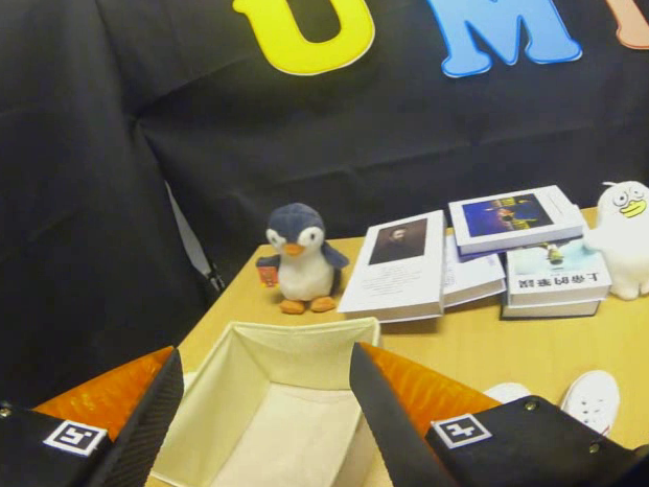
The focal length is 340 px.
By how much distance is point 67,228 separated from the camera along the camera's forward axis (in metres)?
0.711

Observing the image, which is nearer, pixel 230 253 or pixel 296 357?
pixel 296 357

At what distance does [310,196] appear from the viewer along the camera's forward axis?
96.1 cm

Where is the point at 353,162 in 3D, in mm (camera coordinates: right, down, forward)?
(81, -240, 872)

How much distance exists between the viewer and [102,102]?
0.781 meters

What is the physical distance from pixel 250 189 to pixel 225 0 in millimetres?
649

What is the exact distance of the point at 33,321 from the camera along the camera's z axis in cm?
60.3

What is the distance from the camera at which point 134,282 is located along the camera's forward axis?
895mm

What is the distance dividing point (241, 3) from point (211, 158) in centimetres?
53.9

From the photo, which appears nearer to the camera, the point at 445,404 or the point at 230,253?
the point at 445,404

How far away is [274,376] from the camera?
45.2 cm

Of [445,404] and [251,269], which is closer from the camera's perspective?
[445,404]

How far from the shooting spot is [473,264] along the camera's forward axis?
0.550m

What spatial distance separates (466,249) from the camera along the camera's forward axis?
0.564 meters

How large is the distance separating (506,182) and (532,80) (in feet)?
1.003

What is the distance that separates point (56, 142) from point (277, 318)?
2.521 ft

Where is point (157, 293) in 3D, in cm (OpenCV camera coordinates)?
(-51.1, 18.7, 96.6)

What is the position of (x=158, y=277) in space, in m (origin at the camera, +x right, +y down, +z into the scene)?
(-0.511, 0.130, 0.975)

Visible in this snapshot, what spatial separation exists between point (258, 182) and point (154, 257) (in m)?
0.421

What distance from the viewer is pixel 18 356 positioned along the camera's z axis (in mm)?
542

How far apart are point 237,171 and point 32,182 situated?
0.593 m

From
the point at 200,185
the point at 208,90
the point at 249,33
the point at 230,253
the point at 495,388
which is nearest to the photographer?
the point at 495,388

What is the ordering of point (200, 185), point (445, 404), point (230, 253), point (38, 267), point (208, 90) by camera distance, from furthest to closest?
1. point (230, 253)
2. point (200, 185)
3. point (208, 90)
4. point (38, 267)
5. point (445, 404)
